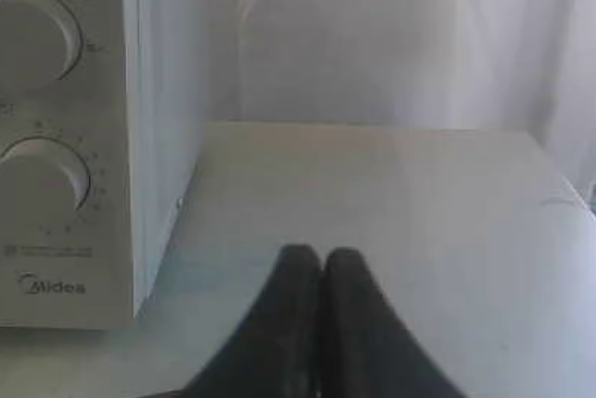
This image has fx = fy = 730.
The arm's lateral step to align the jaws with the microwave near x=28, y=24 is 12.9 cm left.
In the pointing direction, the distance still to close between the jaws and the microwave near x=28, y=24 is 22.6 cm.
